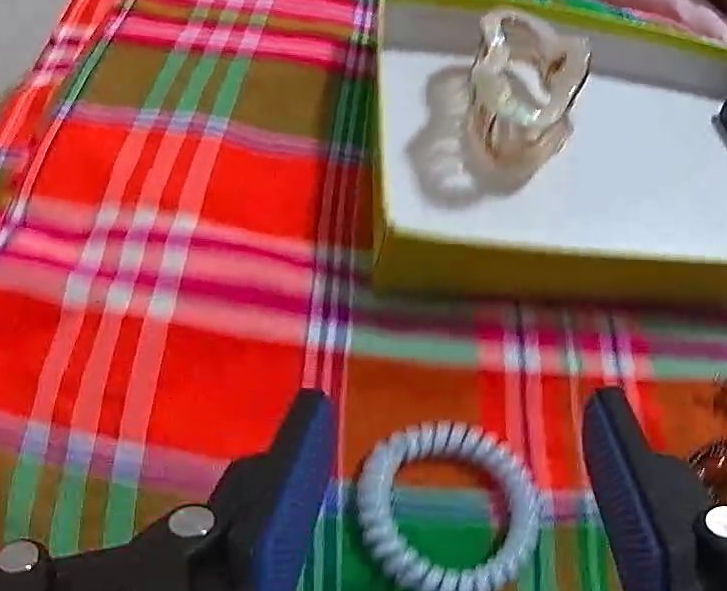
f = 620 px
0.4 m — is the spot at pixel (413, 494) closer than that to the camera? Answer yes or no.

Yes.

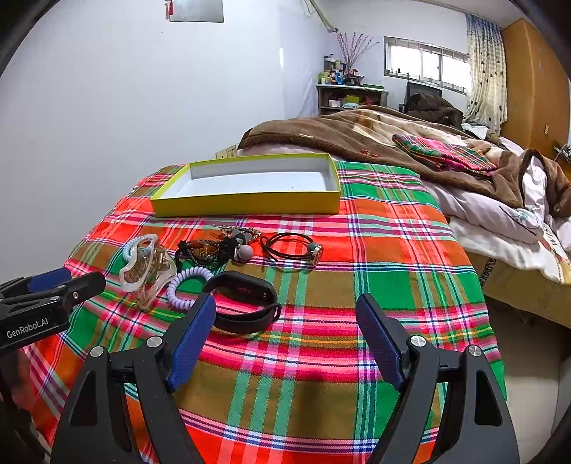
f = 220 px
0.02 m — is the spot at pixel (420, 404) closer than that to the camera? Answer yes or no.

No.

